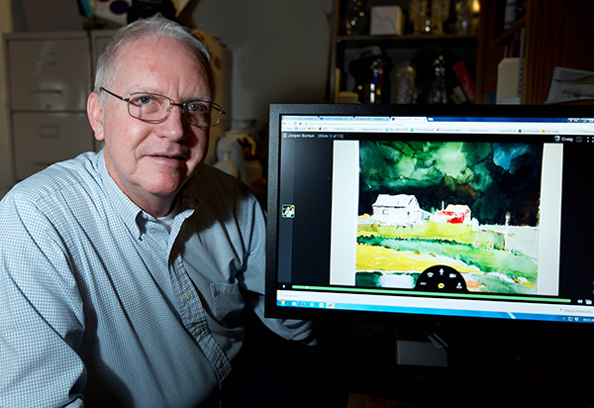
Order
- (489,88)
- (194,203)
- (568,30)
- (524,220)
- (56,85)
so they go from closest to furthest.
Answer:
(524,220) < (194,203) < (568,30) < (489,88) < (56,85)

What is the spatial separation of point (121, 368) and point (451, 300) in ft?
1.80

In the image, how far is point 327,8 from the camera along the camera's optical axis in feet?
8.83

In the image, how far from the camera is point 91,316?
30.1 inches

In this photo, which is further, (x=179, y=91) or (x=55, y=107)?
(x=55, y=107)

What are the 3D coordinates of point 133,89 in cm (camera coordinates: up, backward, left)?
(20, -82, 28)

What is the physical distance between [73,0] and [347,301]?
2.37 meters

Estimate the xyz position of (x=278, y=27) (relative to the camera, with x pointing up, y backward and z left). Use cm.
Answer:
(102, -275, 11)

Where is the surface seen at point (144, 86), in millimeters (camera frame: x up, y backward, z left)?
(201, -813, 262)

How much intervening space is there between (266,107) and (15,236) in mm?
2225

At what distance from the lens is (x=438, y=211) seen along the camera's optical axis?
76cm

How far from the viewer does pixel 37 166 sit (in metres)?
2.49

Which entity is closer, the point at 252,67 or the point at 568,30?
the point at 568,30

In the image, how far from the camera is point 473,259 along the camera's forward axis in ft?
2.47

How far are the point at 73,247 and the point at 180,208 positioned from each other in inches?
9.0

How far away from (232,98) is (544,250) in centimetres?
235

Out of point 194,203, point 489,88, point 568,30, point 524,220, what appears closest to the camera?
point 524,220

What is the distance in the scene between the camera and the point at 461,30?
7.68 feet

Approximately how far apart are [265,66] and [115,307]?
224cm

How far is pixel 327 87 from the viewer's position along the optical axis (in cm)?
273

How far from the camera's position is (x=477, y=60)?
2119 millimetres

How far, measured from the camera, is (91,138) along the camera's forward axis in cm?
241
